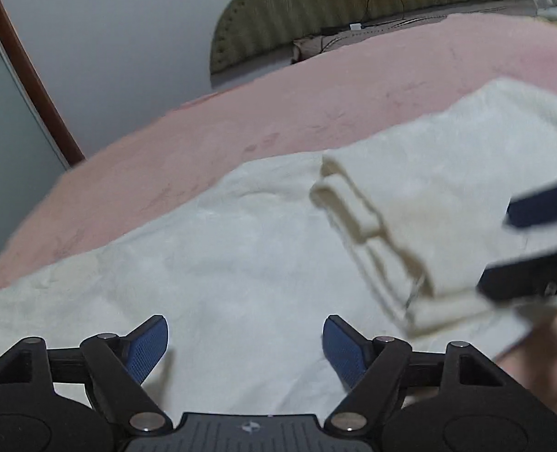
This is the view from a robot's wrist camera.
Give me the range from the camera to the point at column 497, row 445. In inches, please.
1.7
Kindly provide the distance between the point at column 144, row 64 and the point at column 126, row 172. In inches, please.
45.7
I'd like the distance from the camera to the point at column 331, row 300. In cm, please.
16.5
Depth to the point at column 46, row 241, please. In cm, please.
37.1
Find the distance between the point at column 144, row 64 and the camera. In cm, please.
136.3
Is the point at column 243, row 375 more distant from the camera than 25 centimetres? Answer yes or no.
no
